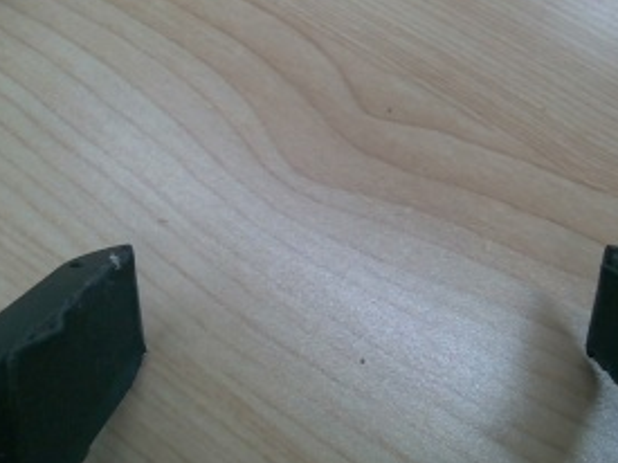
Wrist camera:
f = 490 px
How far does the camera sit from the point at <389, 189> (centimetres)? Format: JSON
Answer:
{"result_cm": 11.7}
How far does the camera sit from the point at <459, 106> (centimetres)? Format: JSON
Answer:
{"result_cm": 12.7}
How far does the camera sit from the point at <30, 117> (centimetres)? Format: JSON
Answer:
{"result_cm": 12.5}
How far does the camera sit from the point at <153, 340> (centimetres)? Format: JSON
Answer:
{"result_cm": 10.2}
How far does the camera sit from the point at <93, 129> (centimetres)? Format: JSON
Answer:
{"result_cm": 12.4}
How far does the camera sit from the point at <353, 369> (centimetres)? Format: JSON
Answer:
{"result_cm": 9.9}
